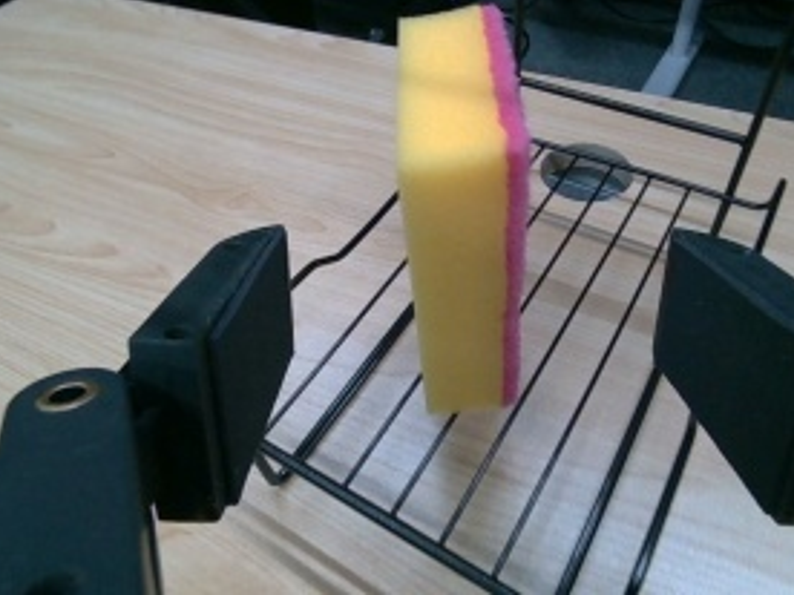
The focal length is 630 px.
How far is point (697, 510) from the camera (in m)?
0.22
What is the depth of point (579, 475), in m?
0.23
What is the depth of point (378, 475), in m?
0.24
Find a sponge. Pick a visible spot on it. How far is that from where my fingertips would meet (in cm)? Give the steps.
Where the fingertips would meet: pixel (474, 286), depth ≈ 11.2 cm
Sponge: pixel (461, 142), depth ≈ 13.7 cm
Ahead = object depth − fingertip depth = 13.7 − 11.2 = 2.5 cm
Right of the fingertips ≈ -0.1 cm
Down from the fingertips ≈ -3.0 cm
Distance = √(ahead² + right² + down²) = √(2.5² + (-0.1)² + (-3.0)²) = 3.9 cm
